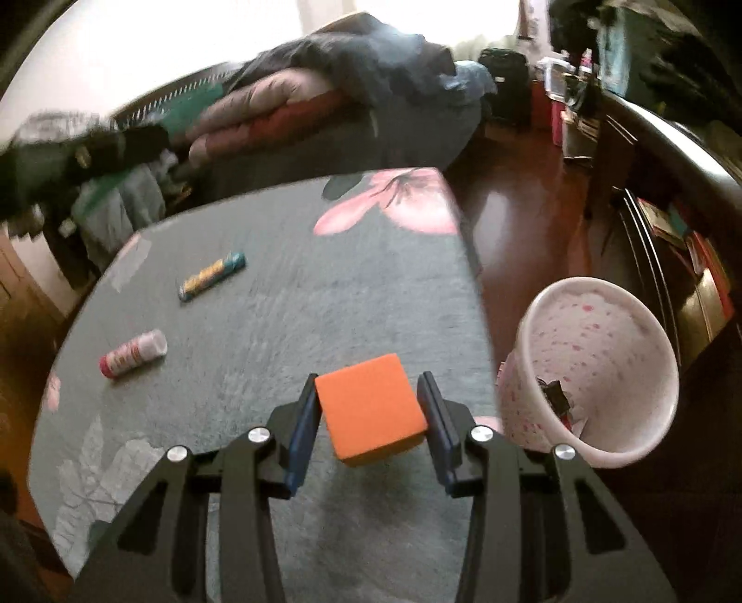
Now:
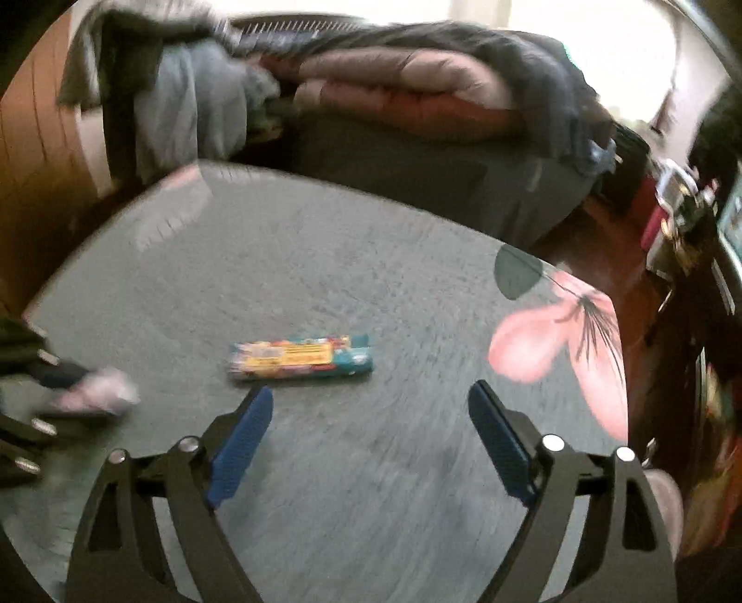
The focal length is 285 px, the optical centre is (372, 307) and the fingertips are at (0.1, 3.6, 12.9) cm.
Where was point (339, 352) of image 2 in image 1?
[226, 260]
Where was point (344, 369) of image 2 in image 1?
[230, 266]
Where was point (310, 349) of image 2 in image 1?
[212, 266]
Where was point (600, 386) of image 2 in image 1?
[413, 213]
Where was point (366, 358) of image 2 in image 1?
[239, 256]
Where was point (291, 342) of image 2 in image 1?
[204, 269]
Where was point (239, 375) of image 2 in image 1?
[184, 296]
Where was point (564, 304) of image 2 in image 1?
[378, 186]
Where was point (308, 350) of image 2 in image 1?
[212, 267]
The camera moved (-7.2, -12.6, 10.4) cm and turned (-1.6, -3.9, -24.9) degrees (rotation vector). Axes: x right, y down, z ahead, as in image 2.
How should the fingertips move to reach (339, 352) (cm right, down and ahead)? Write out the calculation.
Match in image 1: (226, 260)
Lens distortion: too large to triangulate
Estimated depth ~ 14.8 cm
Right of the camera = (x - centre x) * depth / focal length = (339 - 372) * 14.8 / 285 = -1.7 cm
Down from the camera = (y - centre y) * depth / focal length = (352 - 307) * 14.8 / 285 = 2.3 cm
From the fingertips = (right, down, depth) - fingertips = (-1.7, 2.3, 14.8) - (0.1, 3.6, 12.9) = (-1.8, -1.3, 1.9) cm
Between the fingers? no
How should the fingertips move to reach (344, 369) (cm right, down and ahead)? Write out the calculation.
Match in image 1: (230, 266)
Lens distortion: too large to triangulate
Estimated depth ~ 14.5 cm
Right of the camera = (x - centre x) * depth / focal length = (344 - 372) * 14.5 / 285 = -1.4 cm
Down from the camera = (y - centre y) * depth / focal length = (369 - 307) * 14.5 / 285 = 3.2 cm
From the fingertips = (right, down, depth) - fingertips = (-1.4, 3.2, 14.5) - (0.1, 3.6, 12.9) = (-1.5, -0.4, 1.6) cm
Between the fingers? no
